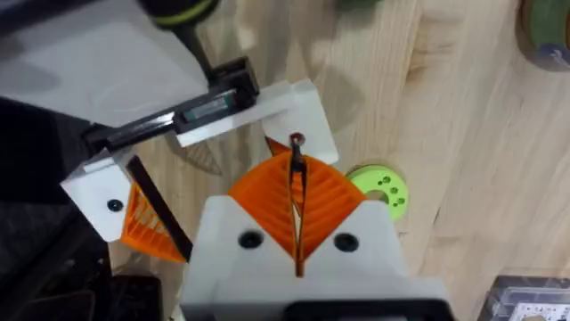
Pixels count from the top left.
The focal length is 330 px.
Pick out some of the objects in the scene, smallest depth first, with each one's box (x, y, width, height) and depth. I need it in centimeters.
lime green plastic ring: [347, 165, 62, 56], 40.2 cm
clear plastic case: [478, 276, 92, 45], 47.5 cm

